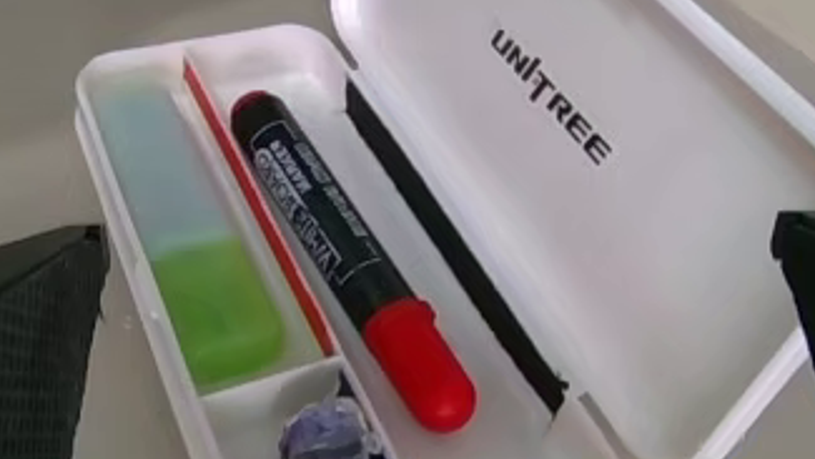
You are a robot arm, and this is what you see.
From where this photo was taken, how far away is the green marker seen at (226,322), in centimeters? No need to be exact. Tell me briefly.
The green marker seen at (226,322) appears at a camera distance of 25 cm.

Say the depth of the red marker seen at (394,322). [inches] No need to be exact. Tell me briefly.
The camera is separated from the red marker seen at (394,322) by 10 in.

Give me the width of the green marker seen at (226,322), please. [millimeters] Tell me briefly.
To grasp the green marker seen at (226,322), the gripper must open about 24 mm.

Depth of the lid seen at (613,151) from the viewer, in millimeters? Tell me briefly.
The lid seen at (613,151) lies at roughly 231 mm from the camera.

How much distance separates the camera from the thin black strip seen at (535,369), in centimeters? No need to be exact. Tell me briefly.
The distance from the camera to the thin black strip seen at (535,369) is 25 cm.

